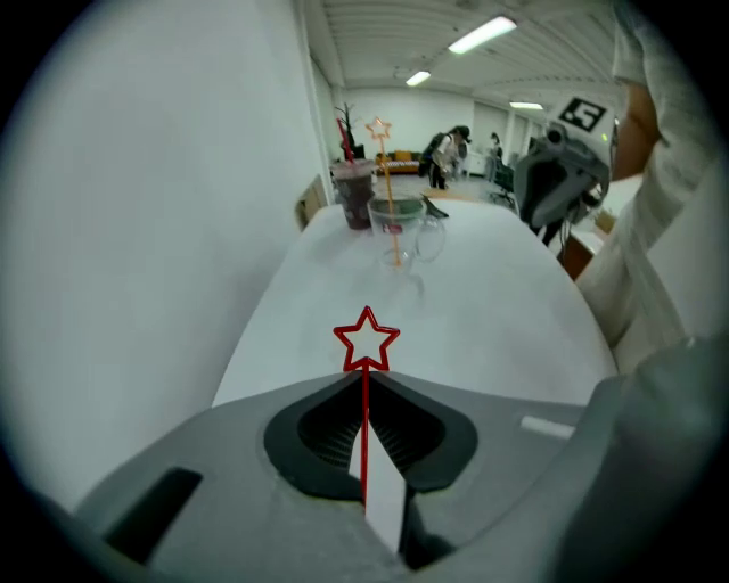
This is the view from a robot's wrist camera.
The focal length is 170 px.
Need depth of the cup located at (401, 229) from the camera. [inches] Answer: Roughly 8.4 inches
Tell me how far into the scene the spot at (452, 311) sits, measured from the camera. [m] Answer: Roughly 0.214 metres
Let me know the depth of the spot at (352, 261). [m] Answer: Roughly 0.304 metres
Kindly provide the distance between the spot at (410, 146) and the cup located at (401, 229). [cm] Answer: Roughly 580.1 centimetres
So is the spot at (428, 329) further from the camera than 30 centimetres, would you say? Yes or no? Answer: No
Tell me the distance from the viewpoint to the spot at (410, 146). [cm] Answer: Roughly 413.8 centimetres
